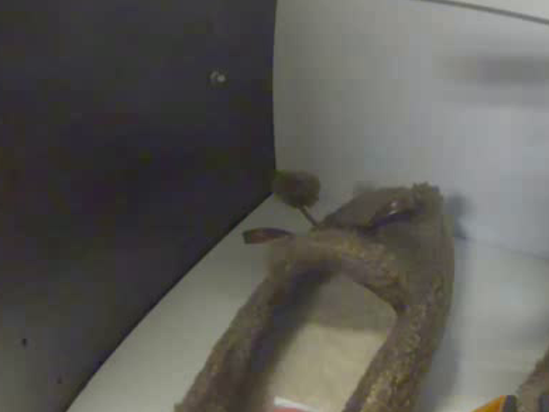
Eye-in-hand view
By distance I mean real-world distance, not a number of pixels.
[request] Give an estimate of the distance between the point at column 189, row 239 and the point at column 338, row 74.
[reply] 150 mm
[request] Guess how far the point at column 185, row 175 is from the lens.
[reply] 282 mm
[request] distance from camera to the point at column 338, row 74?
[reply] 289 mm
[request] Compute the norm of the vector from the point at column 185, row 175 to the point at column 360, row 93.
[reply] 124 mm
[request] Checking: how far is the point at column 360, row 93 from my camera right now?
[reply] 288 mm
